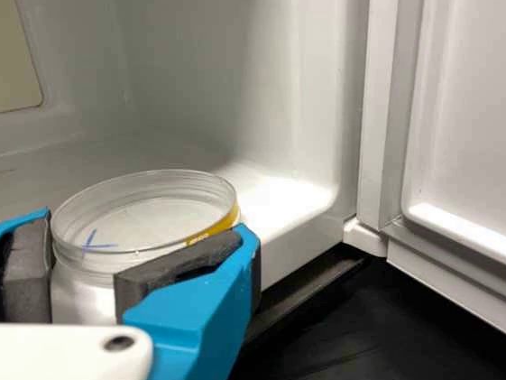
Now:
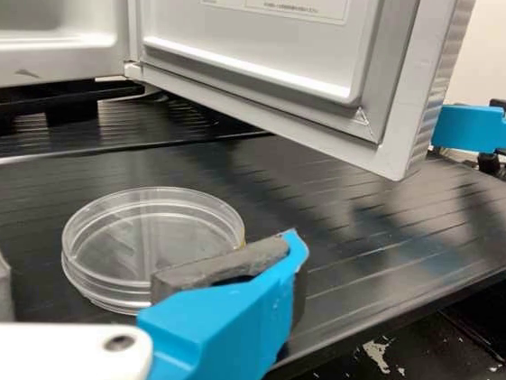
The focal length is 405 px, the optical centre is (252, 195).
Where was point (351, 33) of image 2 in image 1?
out of view
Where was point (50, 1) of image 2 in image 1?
[218, 123]
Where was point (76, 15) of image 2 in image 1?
[260, 148]
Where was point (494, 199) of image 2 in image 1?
out of view
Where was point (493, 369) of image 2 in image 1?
out of view
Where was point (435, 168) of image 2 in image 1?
out of view
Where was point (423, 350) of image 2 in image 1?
out of view
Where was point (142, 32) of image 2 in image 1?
[405, 196]
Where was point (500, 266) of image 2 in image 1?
out of view
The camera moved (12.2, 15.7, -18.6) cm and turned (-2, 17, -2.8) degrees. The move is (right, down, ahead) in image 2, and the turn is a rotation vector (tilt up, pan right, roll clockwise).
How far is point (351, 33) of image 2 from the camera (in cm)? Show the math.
In image 1: out of view, so can't triangulate
Estimated depth ≈ 24.4 cm
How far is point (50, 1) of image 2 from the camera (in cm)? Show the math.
In image 1: (218, 123)
Lens distortion: small
Without the rotation = (218, 123) rotated by (2, -17, 2.8) degrees = (94, 98)
Shift in y = 98 - 1 = 97 px
Pixels from centre = 98 - 195 = -97 px
Depth = (focal length × move down - pixels from centre × move ahead) / shift = (405 × 15.7 - (-97) × (-18.6)) / 97 = (6358.5 - 1804.2) / 97 = 4554.3 / 97 = 47.0 cm
